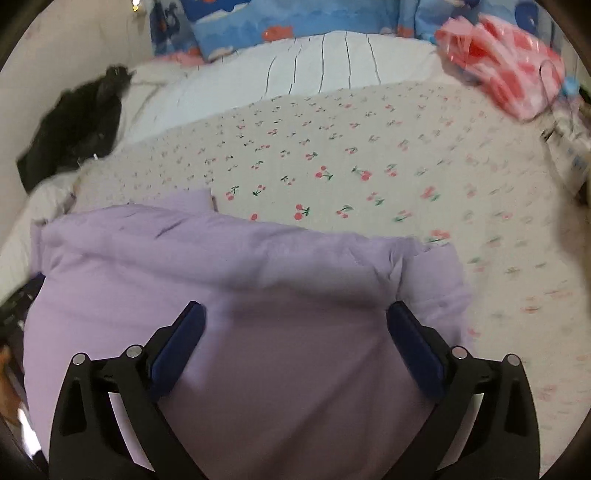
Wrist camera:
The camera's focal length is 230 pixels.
For point (170, 87) versus point (286, 192), the deeper object is point (170, 87).
Between point (178, 84) and point (477, 333), the more distant from the lens is point (178, 84).
From the lens, point (299, 175) is about 0.20 m away.
The distance from the camera to point (174, 116) is 0.39 m.
Point (174, 116) and point (332, 89) sit about 0.33 m from each other.
Point (332, 89) appears at a camera distance of 0.32 m.
